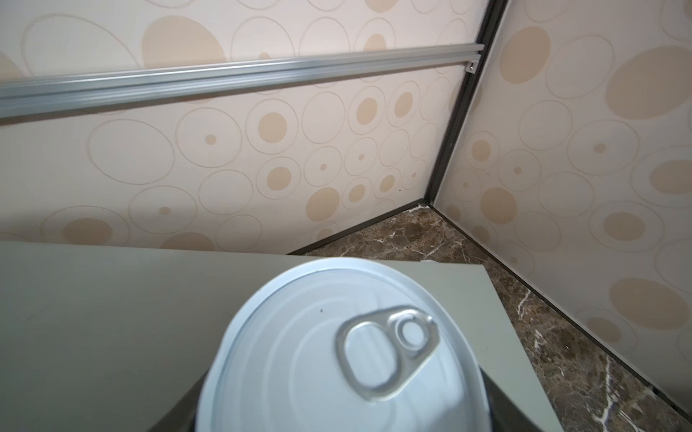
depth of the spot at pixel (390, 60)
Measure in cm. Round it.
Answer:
50 cm
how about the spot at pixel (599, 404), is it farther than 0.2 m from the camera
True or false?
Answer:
True
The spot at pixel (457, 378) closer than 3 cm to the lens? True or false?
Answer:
False
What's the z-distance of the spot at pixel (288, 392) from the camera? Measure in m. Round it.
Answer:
0.06 m
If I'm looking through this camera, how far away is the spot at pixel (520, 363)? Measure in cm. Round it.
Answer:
16 cm
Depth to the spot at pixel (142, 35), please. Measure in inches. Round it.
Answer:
12 in
